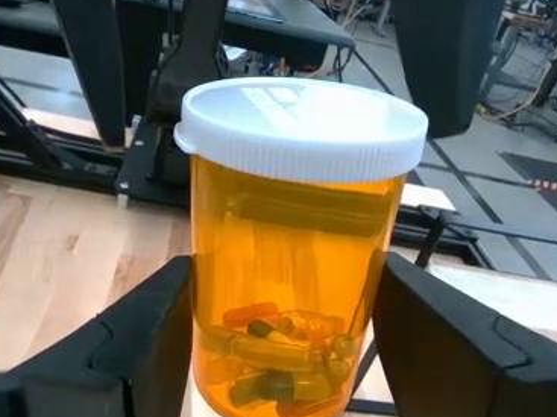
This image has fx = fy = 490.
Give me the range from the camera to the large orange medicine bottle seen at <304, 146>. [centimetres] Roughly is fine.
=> I'd estimate 8 cm.
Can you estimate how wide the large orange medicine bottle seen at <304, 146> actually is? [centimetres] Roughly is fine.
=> Best guess: 4 cm.
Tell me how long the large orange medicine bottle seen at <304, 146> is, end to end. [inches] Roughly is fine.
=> I make the large orange medicine bottle seen at <304, 146> about 3 in.
